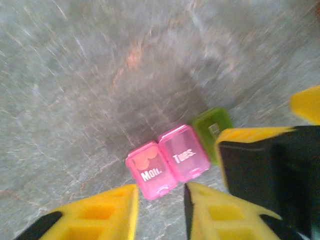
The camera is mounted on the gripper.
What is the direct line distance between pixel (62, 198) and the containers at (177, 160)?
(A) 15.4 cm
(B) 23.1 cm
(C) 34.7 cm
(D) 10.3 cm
D
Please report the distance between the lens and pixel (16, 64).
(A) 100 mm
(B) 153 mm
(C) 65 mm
B
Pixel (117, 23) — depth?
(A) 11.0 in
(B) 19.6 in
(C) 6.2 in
C
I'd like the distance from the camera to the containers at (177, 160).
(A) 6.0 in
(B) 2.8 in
A
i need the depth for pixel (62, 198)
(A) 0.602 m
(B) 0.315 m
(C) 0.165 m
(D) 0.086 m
C
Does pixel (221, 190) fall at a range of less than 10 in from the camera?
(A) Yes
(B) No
A
